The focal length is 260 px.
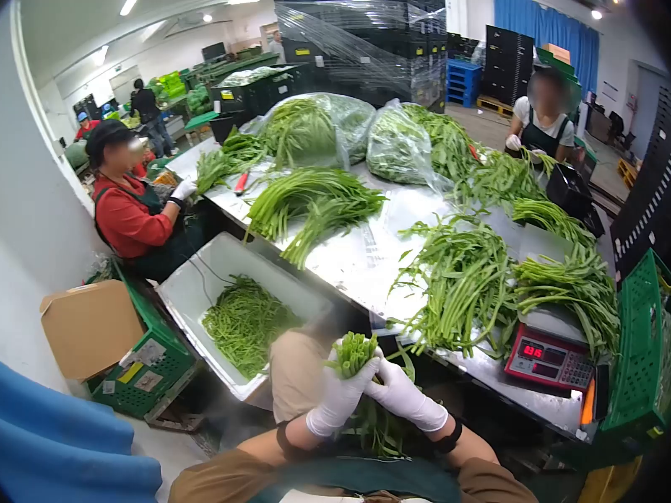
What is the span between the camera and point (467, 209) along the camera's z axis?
31.73 inches

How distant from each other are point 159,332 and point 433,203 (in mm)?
1041

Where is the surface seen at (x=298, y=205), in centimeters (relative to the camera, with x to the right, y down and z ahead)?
(-11.8, -15.0, 81.9)

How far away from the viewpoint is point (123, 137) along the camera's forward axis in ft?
2.244

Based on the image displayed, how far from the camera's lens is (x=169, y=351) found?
0.735m

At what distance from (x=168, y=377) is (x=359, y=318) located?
777mm

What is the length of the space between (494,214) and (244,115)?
4.428 feet

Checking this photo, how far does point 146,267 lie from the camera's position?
1.012 meters

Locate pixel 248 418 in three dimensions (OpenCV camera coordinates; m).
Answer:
(-0.378, 0.755, 0.934)

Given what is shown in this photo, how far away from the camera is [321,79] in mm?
1544

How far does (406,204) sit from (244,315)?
0.865 m

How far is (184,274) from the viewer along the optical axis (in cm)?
98.9

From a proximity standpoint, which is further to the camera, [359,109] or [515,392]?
[359,109]

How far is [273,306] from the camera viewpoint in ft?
3.868

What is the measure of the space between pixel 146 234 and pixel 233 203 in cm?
36.6

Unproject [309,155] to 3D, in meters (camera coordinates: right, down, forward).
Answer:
(-0.106, -0.400, 1.021)

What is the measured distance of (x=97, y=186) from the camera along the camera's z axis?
2.226ft

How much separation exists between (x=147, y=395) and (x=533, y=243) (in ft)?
4.994

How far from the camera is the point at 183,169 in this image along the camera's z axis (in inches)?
49.45
